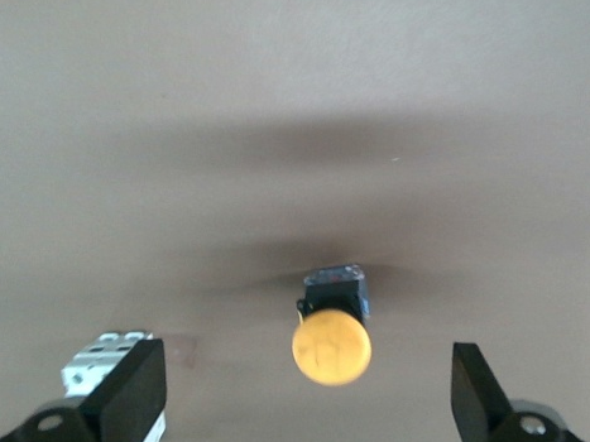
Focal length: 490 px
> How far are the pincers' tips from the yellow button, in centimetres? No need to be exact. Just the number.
8
